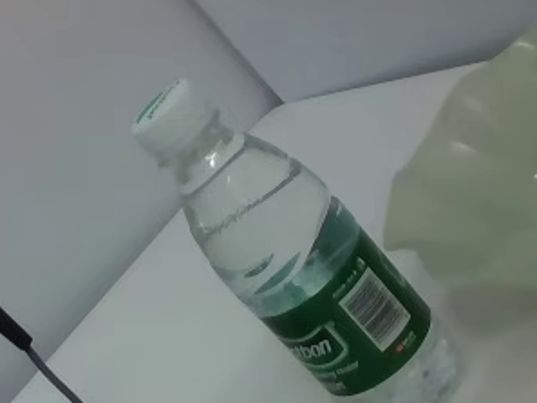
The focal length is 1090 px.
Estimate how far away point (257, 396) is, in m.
0.600
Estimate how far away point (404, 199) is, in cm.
51.7
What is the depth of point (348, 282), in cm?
44.9
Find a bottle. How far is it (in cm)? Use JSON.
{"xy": [277, 239], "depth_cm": 44.2}
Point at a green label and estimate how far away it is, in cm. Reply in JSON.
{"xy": [362, 328], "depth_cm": 45.6}
